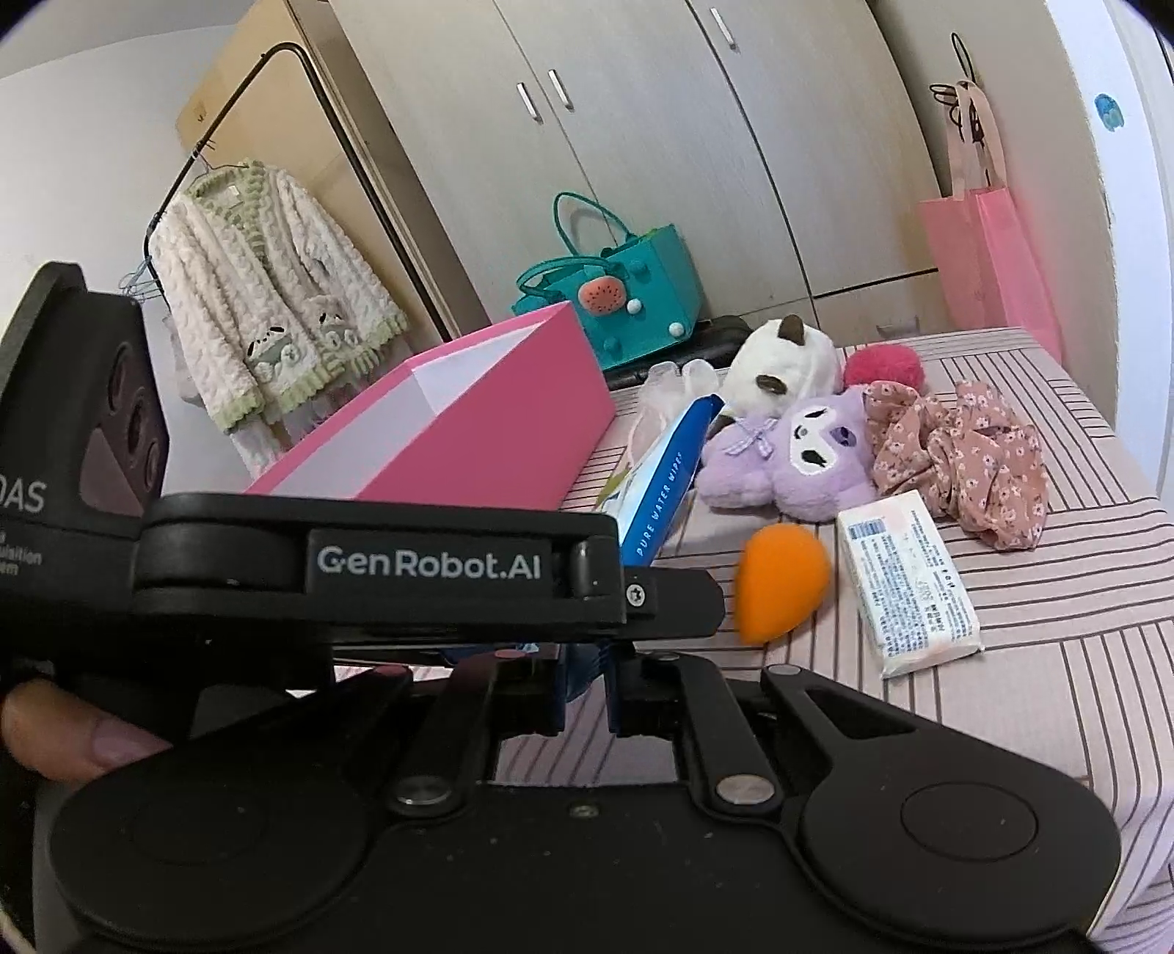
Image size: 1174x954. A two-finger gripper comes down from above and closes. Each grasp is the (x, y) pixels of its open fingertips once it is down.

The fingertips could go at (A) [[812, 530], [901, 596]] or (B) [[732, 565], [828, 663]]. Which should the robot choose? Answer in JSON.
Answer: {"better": "B", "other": "misses"}

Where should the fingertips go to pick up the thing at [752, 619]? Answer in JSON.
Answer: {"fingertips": [[720, 592], [852, 627]]}

